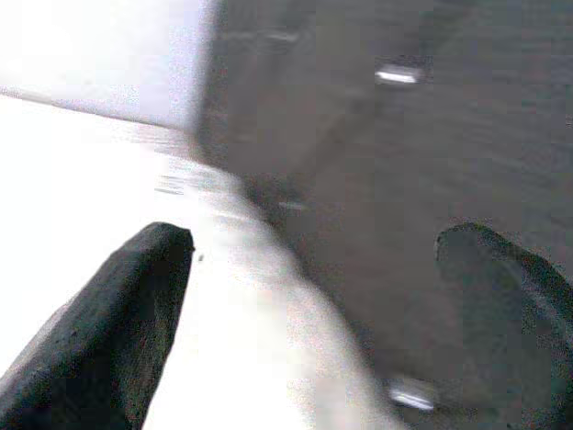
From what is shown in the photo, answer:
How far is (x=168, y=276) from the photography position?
3.33 inches

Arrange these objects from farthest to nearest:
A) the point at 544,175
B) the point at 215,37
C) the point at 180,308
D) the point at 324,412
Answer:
the point at 215,37
the point at 324,412
the point at 544,175
the point at 180,308

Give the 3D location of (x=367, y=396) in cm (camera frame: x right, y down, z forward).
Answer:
(4.9, 11.0, 22.8)

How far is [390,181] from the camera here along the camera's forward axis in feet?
0.84

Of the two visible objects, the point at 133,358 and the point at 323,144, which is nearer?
the point at 133,358

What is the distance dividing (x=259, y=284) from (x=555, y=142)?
0.672ft

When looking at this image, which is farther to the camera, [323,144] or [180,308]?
[323,144]

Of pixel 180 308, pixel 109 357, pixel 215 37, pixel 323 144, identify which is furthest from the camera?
pixel 215 37

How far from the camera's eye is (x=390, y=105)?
0.27 m

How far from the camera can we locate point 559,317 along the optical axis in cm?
6.2

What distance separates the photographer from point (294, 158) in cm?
39.0

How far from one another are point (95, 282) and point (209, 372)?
14.7 cm

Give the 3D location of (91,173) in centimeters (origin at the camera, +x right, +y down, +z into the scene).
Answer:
(-19.5, -4.2, 37.4)

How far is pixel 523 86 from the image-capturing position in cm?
18.2

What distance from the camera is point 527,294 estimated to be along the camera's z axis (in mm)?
68

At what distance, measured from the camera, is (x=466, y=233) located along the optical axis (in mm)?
91

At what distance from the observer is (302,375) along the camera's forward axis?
8.49 inches

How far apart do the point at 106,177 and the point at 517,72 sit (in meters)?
0.35

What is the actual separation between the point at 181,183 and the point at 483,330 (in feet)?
1.28

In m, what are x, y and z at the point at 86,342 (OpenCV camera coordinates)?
(-0.030, 0.019, 0.056)

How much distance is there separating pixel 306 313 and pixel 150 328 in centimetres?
20.8

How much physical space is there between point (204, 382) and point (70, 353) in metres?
0.15

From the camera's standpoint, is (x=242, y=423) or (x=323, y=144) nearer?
(x=242, y=423)
